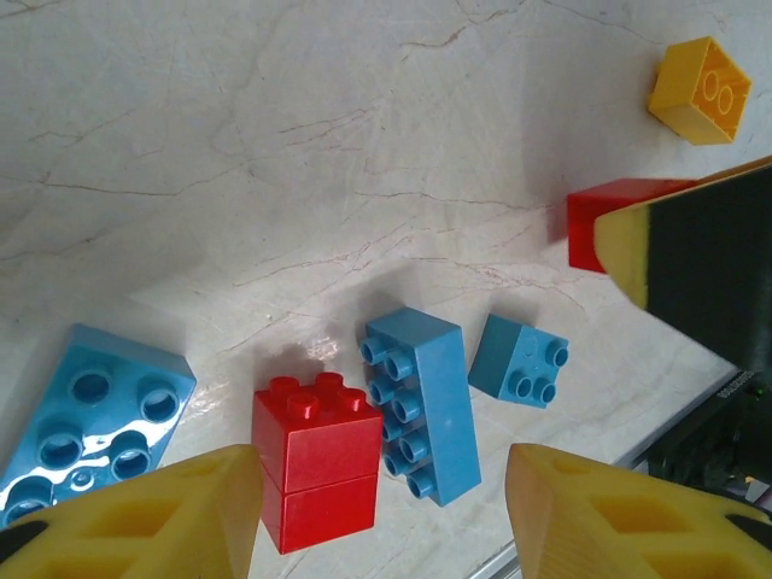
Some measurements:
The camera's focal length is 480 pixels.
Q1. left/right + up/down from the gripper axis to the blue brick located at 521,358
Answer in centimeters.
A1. right: 6 centimeters, down: 4 centimeters

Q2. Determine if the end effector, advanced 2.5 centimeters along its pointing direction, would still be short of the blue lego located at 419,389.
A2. yep

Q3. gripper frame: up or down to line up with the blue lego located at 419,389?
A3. down

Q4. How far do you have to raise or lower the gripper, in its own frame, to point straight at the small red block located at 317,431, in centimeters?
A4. down: 2 centimeters

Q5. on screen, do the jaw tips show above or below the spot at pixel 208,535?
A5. above

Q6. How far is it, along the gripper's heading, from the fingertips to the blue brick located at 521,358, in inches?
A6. 4 inches

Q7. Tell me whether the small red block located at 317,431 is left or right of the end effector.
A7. left

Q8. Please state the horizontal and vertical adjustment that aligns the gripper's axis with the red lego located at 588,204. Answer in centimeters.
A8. right: 8 centimeters, up: 2 centimeters

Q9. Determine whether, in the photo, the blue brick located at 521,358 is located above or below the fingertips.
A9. above

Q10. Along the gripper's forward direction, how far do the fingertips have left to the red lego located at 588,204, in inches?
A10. 5 inches

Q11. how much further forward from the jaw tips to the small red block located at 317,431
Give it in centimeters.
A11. 3 centimeters

